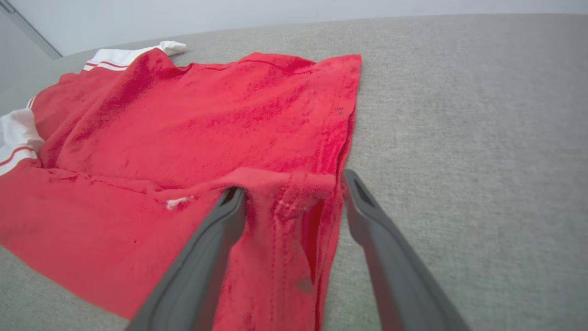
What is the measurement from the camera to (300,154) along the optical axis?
0.531ft

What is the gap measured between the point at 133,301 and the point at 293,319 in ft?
0.321

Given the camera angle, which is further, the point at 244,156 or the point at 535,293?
the point at 244,156

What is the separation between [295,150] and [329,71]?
0.092 meters

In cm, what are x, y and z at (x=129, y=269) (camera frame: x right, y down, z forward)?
(-10.3, 6.8, 13.9)

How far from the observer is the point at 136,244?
5.81 inches

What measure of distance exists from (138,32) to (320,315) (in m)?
0.797

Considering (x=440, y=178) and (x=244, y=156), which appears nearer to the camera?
(x=440, y=178)

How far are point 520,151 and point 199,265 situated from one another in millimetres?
195

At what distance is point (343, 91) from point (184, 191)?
149mm

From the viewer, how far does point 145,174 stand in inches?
7.21

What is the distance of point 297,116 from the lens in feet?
0.602

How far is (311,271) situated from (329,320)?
0.079 feet

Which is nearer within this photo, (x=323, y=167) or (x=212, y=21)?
(x=323, y=167)

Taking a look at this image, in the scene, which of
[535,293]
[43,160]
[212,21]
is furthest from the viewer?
[212,21]

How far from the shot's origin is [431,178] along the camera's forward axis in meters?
0.139

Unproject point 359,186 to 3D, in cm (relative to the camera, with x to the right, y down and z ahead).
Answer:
(2.7, 1.0, 9.2)

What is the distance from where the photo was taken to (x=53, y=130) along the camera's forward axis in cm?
24.5

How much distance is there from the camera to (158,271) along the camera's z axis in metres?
0.133

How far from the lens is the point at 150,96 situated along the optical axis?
9.60 inches

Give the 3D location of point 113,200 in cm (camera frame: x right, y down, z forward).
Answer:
(-13.9, 2.9, 17.0)

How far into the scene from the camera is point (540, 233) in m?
0.112

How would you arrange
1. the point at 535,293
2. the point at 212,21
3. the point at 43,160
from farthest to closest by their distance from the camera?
the point at 212,21 > the point at 43,160 > the point at 535,293
